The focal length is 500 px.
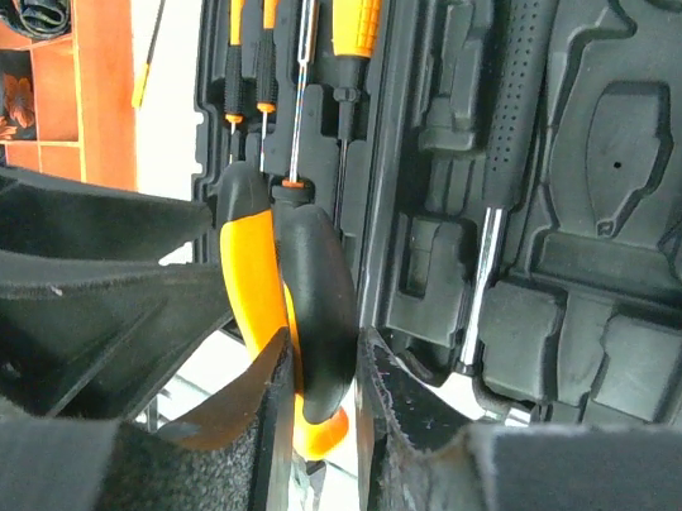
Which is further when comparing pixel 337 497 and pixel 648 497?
pixel 337 497

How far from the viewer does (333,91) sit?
10.86 inches

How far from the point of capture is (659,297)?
19.2cm

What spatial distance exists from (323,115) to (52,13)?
267mm

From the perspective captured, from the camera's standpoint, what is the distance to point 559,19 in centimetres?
20.0

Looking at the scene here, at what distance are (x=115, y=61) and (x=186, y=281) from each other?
33.4cm

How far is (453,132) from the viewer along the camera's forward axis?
0.233 metres

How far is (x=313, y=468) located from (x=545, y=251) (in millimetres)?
224

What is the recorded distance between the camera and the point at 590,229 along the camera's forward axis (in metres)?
0.208

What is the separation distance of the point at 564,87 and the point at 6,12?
0.429m

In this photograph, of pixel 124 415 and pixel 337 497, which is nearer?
pixel 124 415

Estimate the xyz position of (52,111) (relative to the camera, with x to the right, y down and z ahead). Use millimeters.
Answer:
(-266, -133, 451)

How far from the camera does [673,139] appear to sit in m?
0.187

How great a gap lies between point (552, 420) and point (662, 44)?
15.9 centimetres

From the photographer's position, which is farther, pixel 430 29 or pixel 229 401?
pixel 430 29

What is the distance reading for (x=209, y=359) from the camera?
1.342 ft

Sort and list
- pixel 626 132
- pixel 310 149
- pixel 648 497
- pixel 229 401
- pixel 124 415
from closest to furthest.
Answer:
pixel 648 497 → pixel 229 401 → pixel 124 415 → pixel 626 132 → pixel 310 149

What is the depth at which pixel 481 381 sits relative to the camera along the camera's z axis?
23.7 centimetres

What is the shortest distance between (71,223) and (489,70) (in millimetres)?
185

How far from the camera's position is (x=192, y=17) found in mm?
371

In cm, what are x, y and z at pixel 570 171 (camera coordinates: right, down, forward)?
(9.6, -3.5, 21.2)

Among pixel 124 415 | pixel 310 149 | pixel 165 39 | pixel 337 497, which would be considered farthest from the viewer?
pixel 165 39

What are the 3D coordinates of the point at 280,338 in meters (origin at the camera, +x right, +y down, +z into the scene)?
(-0.016, 0.021, 0.127)
